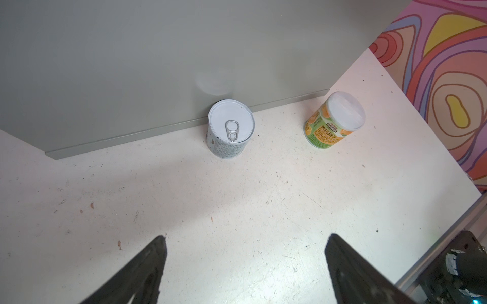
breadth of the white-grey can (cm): 7.0
